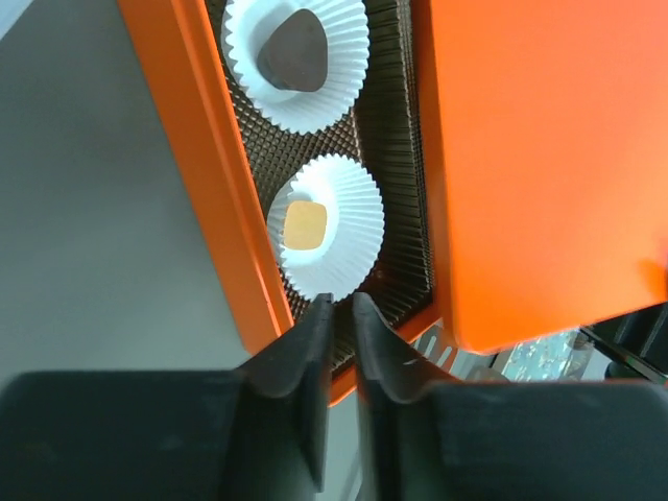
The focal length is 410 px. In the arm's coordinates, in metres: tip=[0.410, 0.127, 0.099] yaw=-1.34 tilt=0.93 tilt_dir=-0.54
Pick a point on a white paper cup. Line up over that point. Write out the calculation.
White paper cup: at (332, 182)
Where the gripper would land: (236, 260)
Error right in the image ≈ 0.042 m
Error up in the image ≈ 0.037 m
Image right, in the arm's axes = (cos(yaw), sin(yaw)) = (cos(-1.34), sin(-1.34)) = (0.229, -0.973)
Image up, in the arm's axes = (-sin(yaw), cos(yaw)) = (0.973, 0.229)
Move = error right * image right + error up * image up = 0.042 * (0.229, -0.973) + 0.037 * (0.973, 0.229) = (0.046, -0.032) m
Goal = tip + move = (0.410, 0.127) + (0.046, -0.032) = (0.456, 0.095) m
Length of the move = sqrt(0.046^2 + (-0.032)^2) = 0.056 m
Lined up to begin with (within 0.02 m)? 0.056 >= 0.02, so no
